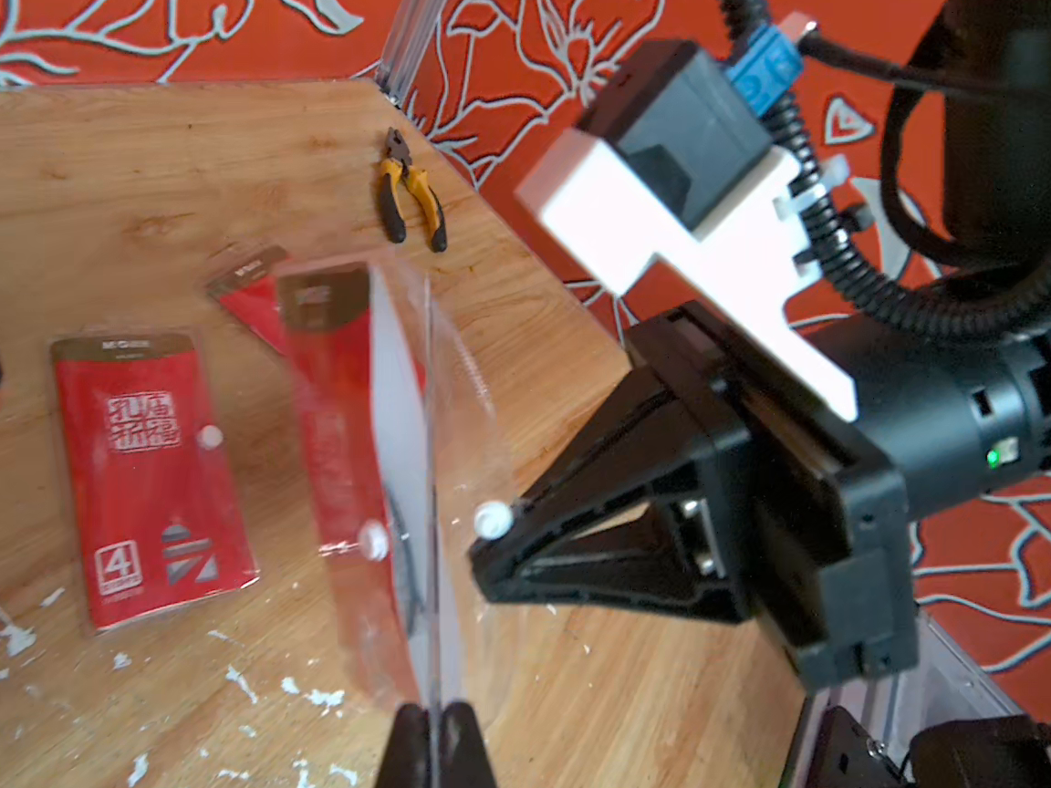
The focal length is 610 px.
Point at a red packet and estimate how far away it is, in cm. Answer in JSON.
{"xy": [165, 554], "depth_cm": 31.3}
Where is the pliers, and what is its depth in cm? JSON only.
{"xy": [397, 170], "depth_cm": 60.7}
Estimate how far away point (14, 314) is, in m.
0.36
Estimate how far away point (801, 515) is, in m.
0.16
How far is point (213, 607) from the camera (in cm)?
31.7
